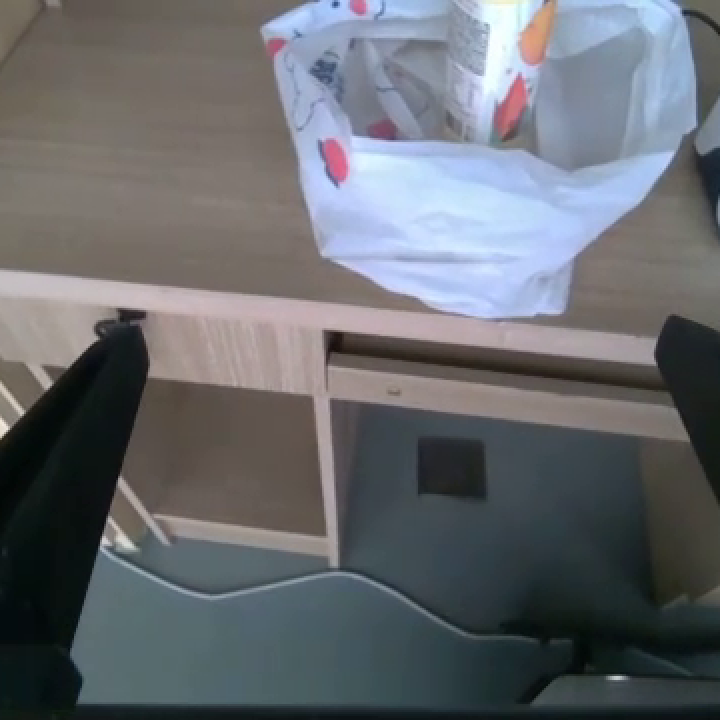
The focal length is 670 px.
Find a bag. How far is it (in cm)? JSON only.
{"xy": [479, 171], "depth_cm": 37.5}
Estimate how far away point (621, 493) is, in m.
1.109
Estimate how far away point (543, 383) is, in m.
0.511
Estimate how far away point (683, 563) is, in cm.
93.5
